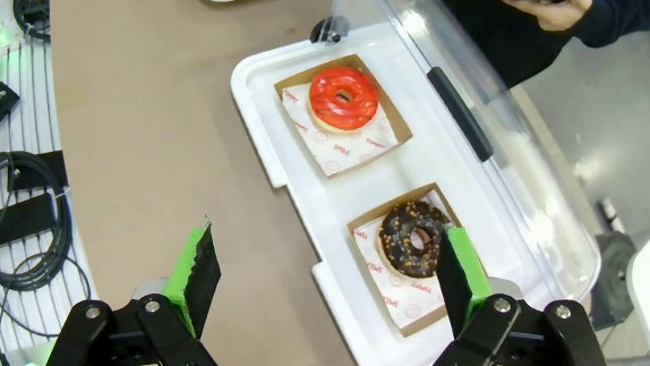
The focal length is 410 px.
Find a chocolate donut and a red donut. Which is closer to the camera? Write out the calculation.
Chocolate donut: pixel (417, 221), depth: about 45.4 cm
Red donut: pixel (342, 94), depth: about 52.2 cm
Depths: 45.4 < 52.2
Answer: chocolate donut
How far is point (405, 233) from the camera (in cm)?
44.6
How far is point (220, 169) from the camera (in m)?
0.49
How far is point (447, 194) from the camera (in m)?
0.51
